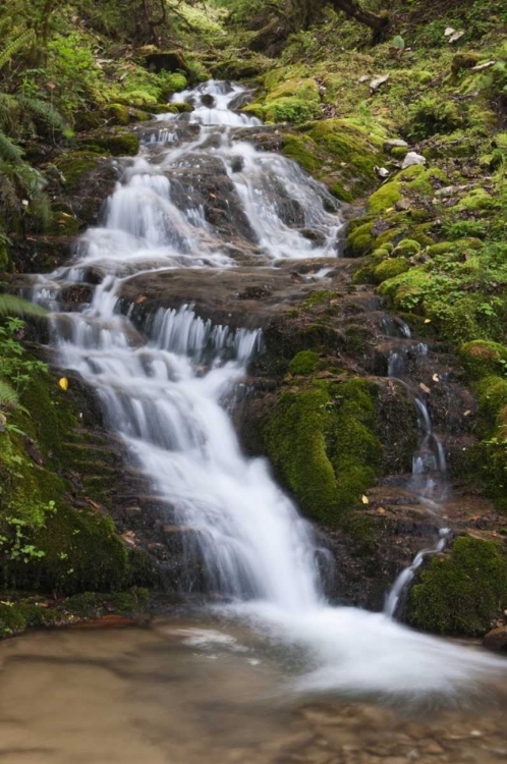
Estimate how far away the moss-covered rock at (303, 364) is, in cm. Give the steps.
Edges: (289, 363), (318, 363)
Real span ≈ 32.6 cm
Span in pixels = 318 - 289 = 29 px
Focal length ≈ 640 px
Depth = focal length * real span / span in pixels = 640 * 32.6 / 29 = 719.4 cm
